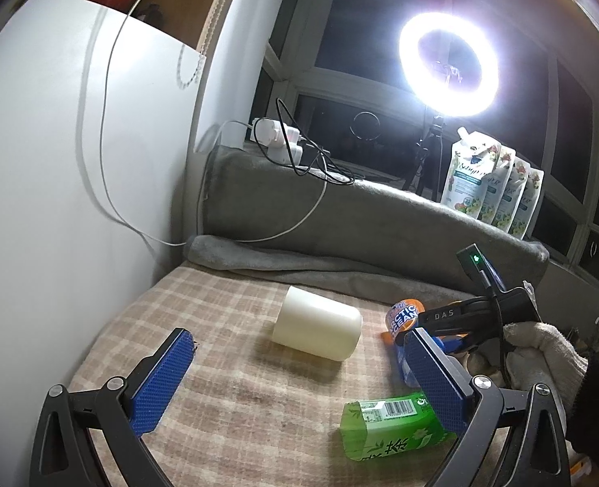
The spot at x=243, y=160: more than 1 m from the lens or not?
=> no
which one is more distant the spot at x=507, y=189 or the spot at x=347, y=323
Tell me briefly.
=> The spot at x=507, y=189 is farther.
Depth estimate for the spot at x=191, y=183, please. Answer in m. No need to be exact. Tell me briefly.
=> The depth is 0.45 m.
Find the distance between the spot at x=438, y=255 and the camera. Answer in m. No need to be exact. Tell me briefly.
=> About 0.44 m.
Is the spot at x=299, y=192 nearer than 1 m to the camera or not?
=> yes
